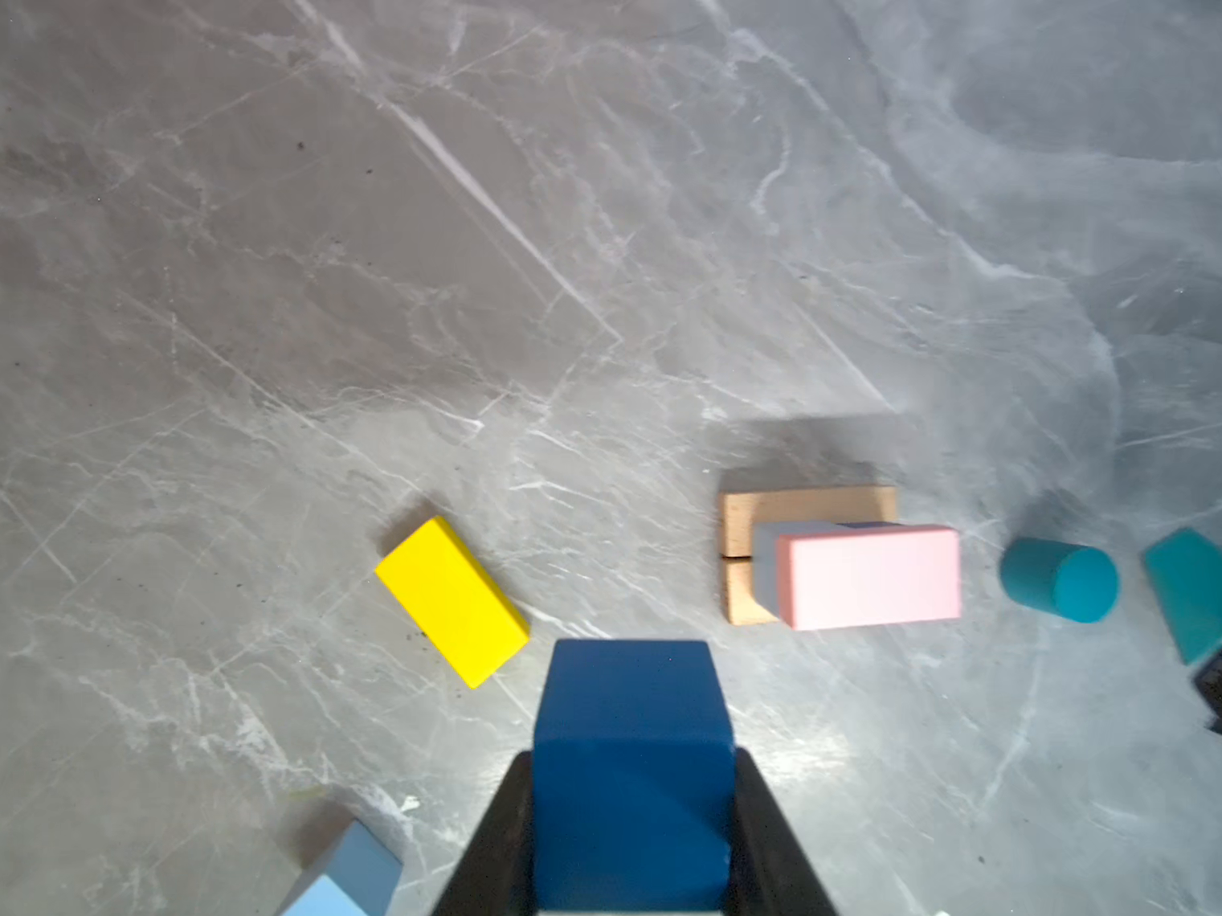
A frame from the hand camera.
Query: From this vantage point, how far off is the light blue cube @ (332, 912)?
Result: 19.8 centimeters.
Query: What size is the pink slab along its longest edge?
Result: 6.4 centimeters.
